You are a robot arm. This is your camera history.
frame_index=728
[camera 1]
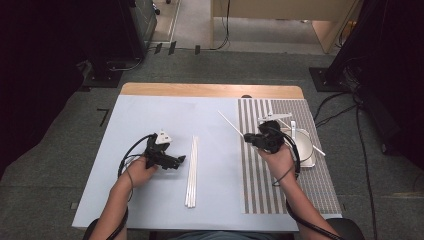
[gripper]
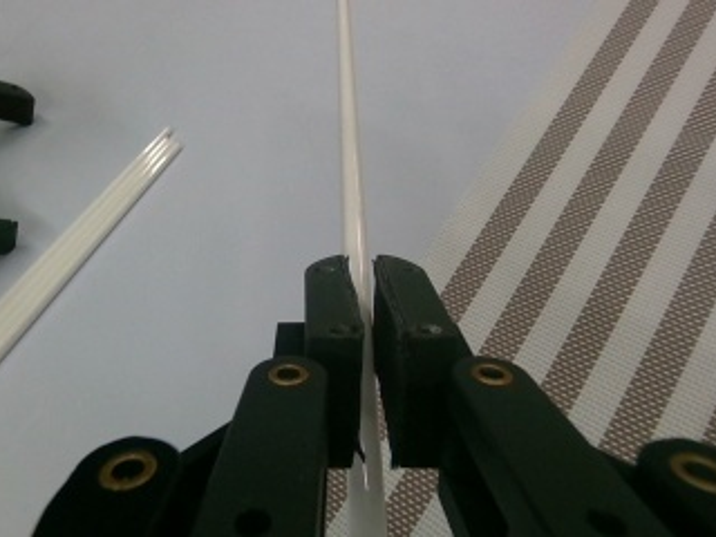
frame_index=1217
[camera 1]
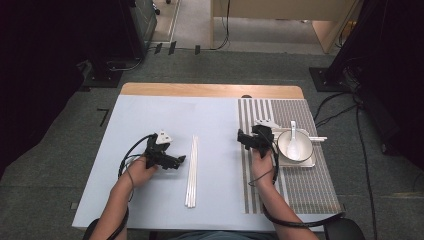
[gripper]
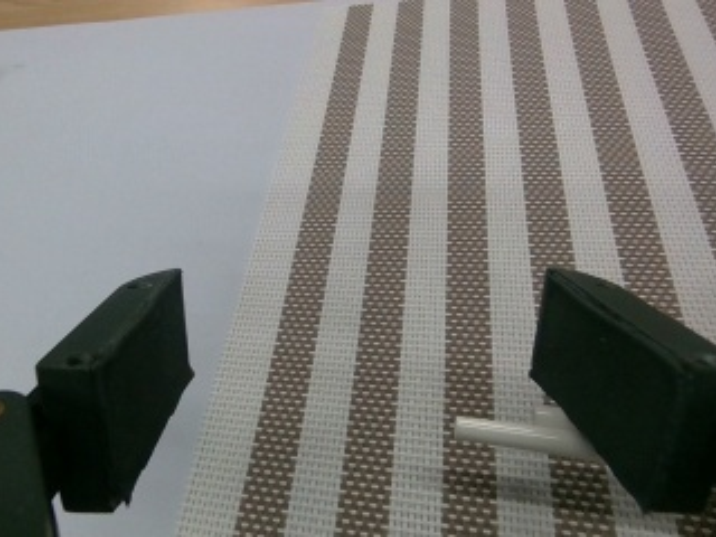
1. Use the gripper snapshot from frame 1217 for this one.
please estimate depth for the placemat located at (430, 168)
16.2 cm
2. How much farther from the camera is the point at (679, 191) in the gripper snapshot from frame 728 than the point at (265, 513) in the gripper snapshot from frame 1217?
8.1 cm
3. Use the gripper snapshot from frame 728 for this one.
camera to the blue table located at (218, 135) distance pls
24.8 cm
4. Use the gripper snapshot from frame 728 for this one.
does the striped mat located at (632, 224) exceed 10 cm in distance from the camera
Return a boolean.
True
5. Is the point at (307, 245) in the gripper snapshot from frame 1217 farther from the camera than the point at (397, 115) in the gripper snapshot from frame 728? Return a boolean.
False
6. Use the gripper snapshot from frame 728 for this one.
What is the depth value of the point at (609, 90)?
21.6 cm
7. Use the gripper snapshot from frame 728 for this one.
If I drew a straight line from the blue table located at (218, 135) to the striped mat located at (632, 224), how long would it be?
19.2 cm
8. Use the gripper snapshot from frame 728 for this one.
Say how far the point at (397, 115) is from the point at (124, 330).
15.9 cm
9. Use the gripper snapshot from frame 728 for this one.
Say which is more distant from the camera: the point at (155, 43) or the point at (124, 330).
The point at (155, 43)
